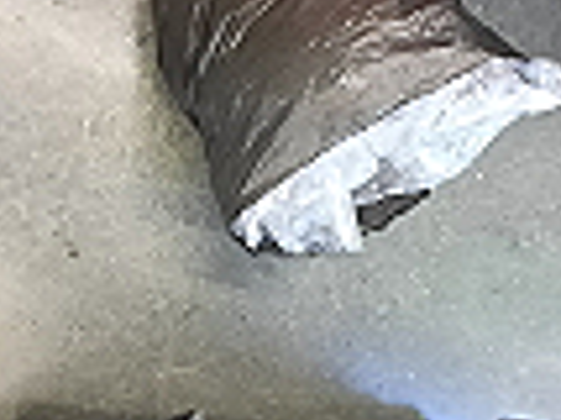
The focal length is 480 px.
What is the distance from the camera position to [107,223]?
0.514 m

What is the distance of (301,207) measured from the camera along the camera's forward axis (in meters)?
0.394

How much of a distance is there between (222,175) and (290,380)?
337 millimetres

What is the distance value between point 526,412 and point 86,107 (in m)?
0.880

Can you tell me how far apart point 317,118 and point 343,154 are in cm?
4.6

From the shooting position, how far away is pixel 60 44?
1.610 feet

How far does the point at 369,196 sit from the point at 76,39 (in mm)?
365

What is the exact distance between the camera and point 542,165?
850mm

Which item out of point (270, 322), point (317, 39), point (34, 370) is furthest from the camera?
point (270, 322)

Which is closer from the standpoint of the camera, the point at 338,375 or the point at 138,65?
the point at 138,65

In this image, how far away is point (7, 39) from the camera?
47.0 centimetres

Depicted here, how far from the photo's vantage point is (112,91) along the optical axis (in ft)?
1.687

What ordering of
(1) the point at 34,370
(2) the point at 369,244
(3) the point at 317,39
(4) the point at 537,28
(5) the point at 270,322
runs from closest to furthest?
(3) the point at 317,39, (1) the point at 34,370, (5) the point at 270,322, (2) the point at 369,244, (4) the point at 537,28

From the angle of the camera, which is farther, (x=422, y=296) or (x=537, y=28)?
(x=537, y=28)

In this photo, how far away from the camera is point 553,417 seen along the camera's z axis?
0.895 meters

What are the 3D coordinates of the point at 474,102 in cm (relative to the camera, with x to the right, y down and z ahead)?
(14.5, -8.1, 36.4)

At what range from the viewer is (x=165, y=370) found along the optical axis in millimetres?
545

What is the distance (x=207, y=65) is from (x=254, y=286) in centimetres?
28.7

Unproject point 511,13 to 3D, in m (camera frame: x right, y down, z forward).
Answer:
(0.372, -0.318, 0.787)

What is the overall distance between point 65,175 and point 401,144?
0.340 metres

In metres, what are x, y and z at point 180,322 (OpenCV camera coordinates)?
(-0.117, 0.133, 0.552)

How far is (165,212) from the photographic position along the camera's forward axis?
541 mm
